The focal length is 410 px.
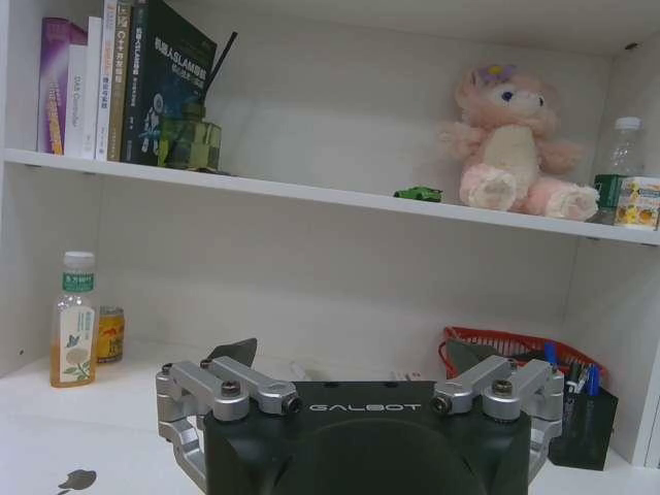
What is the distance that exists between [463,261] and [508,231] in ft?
0.351

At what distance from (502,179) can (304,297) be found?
437 mm

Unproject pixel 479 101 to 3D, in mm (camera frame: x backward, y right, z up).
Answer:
(-709, 257, 267)

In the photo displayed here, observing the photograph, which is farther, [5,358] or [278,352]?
[278,352]

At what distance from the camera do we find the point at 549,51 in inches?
30.17

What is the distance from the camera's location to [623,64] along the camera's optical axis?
73.7 cm

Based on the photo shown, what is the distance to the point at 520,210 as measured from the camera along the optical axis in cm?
67.5

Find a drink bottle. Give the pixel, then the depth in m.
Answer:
(75, 317), 0.605 m

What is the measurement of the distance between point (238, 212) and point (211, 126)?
19.2cm

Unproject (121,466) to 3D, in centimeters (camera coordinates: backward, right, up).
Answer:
(-45.0, -23.6, -23.8)

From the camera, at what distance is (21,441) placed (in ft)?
1.570

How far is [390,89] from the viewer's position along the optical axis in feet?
2.565

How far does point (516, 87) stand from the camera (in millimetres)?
683

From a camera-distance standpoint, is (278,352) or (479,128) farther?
(278,352)

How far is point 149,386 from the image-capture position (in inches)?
26.06

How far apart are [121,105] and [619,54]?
0.879 metres

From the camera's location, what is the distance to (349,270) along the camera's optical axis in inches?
32.42

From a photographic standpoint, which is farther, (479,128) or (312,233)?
(312,233)

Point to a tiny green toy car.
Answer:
[419,194]
